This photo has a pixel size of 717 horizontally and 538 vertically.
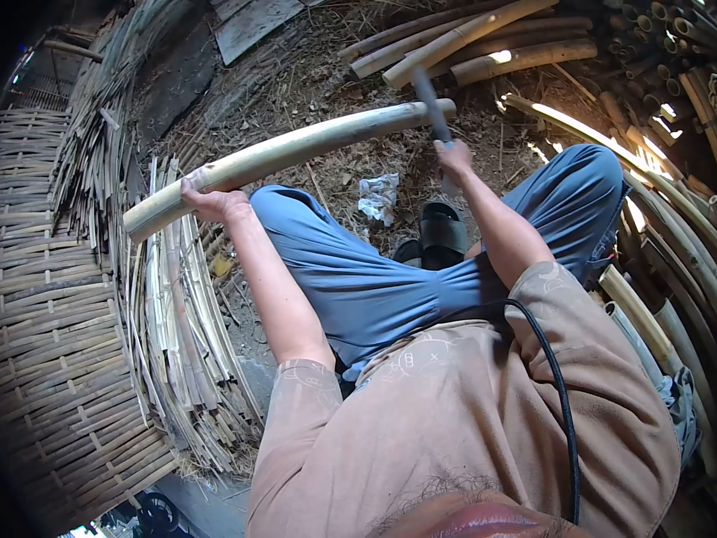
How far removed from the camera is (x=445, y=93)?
726 millimetres

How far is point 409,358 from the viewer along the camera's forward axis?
35.6 cm

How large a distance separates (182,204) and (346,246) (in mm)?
305

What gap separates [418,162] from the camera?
754mm

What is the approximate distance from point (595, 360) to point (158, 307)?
1.28 meters

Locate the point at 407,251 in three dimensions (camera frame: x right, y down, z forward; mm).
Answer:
(130, -48, 731)

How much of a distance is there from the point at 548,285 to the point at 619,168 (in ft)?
1.08

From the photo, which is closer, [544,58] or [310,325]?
[310,325]

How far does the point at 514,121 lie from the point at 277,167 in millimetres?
718

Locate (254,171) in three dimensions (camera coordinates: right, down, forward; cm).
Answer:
(-18.8, -17.3, 44.9)

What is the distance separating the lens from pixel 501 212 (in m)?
0.38

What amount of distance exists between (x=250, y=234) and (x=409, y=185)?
501 millimetres

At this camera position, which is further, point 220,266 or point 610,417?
point 220,266

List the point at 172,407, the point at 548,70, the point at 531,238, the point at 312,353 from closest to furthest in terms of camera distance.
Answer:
the point at 531,238 → the point at 312,353 → the point at 548,70 → the point at 172,407

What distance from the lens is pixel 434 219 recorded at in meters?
0.70

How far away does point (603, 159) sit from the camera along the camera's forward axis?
309 millimetres

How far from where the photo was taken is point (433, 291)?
1.486 ft

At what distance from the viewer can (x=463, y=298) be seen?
1.446ft

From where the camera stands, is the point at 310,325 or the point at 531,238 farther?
the point at 310,325

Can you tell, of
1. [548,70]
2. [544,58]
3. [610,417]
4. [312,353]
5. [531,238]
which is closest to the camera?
[610,417]

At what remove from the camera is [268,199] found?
18.71 inches

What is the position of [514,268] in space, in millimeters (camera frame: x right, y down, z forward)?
(216, -1, 339)

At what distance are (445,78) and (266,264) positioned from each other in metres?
0.82
